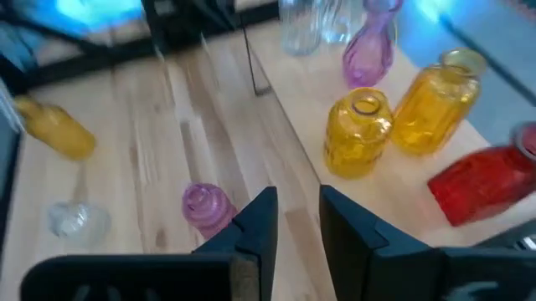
1. To reach the ribbed purple vase at (367, 57) starting at the red vase at (488, 180), which would be the wrong way to move in the image, right or left?
Right.
2. Suppose a laser rangefinder on the camera measures both. Which reflection returns later, the ribbed purple vase at (367, 57) or the red vase at (488, 180)?
The ribbed purple vase.
3. If you traced a finger across the picture starting from its left side, would it hit the ribbed purple vase at (367, 57) after the red vase at (488, 180)?
No.
4. Viewing the camera frame through a mirror by mistake, on which side of the gripper would the yellow bottle at (438, 100) seem to be, right or left?
Left.
5. If two balls were rolled at equal speed straight from the camera, one to the ribbed pink vase at (209, 211) and one to the red vase at (488, 180), which object would be hit first, the ribbed pink vase at (209, 211) or the red vase at (488, 180)?
The red vase.
